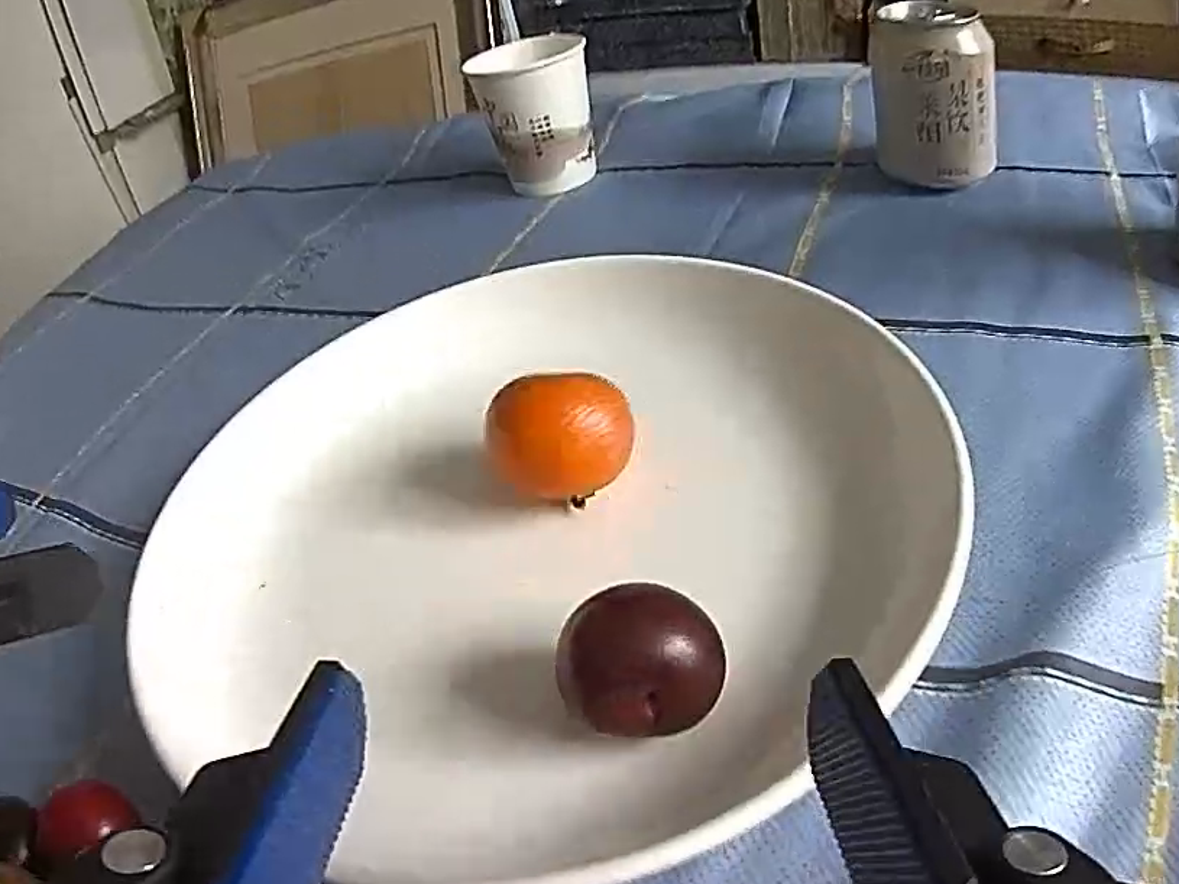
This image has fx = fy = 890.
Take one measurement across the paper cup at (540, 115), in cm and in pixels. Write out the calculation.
Real span ≈ 5.9 cm
Opposite edges: (491, 132), (588, 99)
Span in the image = √((588 − 491)² + (132 − 99)²) = 102 px
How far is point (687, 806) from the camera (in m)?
0.18
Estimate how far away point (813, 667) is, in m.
0.22
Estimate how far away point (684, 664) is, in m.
0.20
